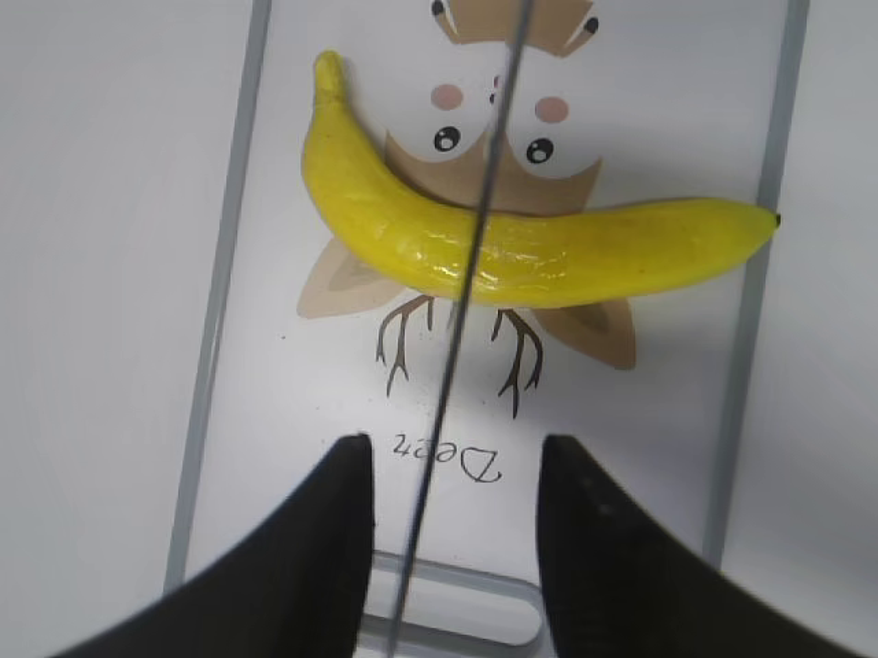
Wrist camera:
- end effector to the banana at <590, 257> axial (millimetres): 128
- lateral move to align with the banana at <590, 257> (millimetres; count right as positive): 49
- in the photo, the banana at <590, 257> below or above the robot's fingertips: above
